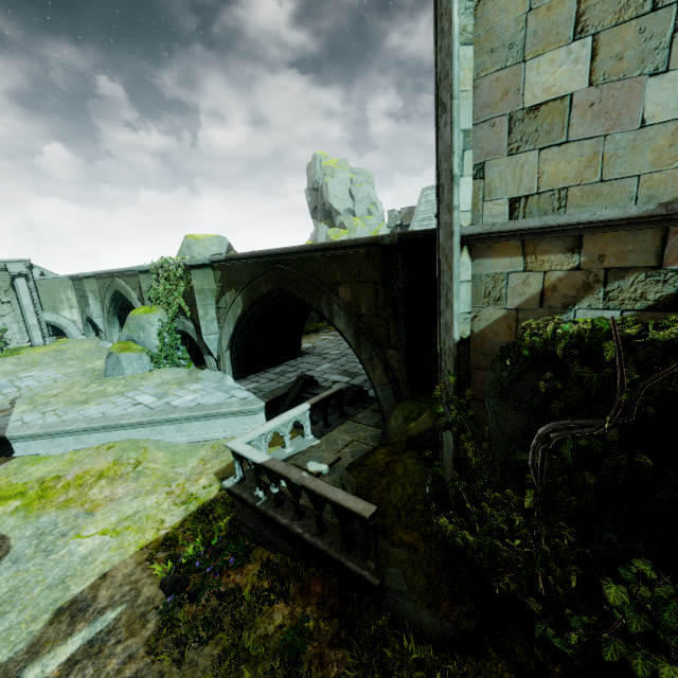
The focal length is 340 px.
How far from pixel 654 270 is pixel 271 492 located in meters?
6.93

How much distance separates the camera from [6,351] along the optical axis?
23078mm

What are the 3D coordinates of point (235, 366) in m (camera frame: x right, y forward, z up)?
(-4.23, 13.89, -1.11)

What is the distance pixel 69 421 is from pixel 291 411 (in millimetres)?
8376

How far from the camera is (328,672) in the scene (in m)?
4.54

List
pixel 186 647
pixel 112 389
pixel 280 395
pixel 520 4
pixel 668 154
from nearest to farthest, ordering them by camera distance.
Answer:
pixel 668 154 < pixel 520 4 < pixel 186 647 < pixel 280 395 < pixel 112 389

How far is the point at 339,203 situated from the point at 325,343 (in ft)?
114

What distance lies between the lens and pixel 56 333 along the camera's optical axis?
2856 centimetres

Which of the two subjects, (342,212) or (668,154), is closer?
(668,154)

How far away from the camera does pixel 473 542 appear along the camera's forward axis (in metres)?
4.59

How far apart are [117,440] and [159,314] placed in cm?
660

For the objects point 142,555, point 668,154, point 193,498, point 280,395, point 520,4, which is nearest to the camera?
point 668,154

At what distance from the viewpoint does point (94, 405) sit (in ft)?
41.4

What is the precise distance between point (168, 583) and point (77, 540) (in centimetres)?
330

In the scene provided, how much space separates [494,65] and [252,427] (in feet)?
35.6

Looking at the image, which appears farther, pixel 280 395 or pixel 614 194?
pixel 280 395

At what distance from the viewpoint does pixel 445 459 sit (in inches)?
222

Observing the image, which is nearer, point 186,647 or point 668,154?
point 668,154

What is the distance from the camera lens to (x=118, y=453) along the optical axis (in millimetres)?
10477

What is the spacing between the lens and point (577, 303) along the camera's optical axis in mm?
3941

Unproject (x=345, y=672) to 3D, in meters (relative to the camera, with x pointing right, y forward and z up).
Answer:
(0.09, 4.41, -4.33)

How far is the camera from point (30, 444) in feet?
36.0

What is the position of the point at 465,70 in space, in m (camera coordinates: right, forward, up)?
(1.52, 4.06, 3.22)
